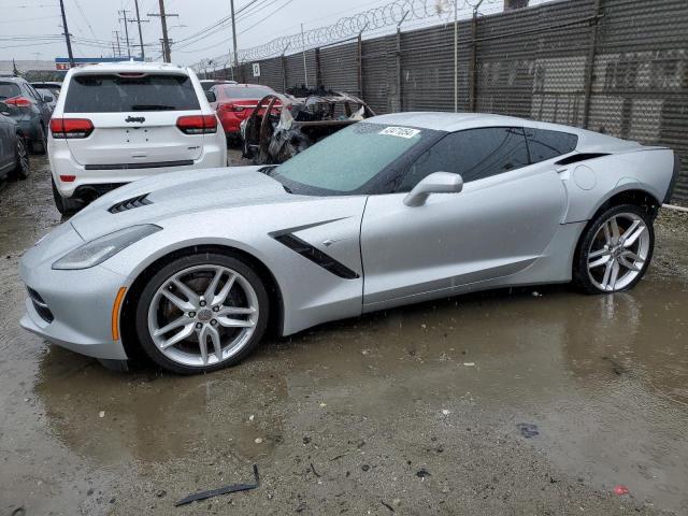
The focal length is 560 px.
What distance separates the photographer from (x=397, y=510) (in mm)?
2125

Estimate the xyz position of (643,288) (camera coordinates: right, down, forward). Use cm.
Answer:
(232, 24, 436)

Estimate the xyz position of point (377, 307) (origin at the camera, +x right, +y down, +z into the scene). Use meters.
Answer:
(0.20, 0.30, 3.40)

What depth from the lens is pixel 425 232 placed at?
3338mm

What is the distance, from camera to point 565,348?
11.2ft

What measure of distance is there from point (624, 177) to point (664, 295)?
99 cm

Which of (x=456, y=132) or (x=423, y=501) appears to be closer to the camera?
(x=423, y=501)

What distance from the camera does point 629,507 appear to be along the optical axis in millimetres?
2121

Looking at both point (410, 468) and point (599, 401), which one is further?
point (599, 401)

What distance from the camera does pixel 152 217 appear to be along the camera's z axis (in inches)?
123

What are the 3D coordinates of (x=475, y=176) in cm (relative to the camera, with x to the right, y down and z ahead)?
(84, -52, 359)

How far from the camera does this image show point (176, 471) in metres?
2.37

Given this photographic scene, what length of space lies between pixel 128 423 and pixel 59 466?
362 millimetres

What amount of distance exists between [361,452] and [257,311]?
40.1 inches

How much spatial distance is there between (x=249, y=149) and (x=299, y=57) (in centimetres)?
1171

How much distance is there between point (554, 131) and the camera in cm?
401

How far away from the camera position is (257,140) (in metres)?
9.98

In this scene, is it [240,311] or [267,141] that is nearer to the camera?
[240,311]

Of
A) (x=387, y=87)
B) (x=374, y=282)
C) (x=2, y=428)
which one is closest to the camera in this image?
(x=2, y=428)

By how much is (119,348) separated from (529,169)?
8.99 feet

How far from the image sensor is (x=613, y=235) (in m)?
4.10

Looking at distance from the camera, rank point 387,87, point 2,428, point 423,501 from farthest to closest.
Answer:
point 387,87 → point 2,428 → point 423,501

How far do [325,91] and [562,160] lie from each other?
341 inches
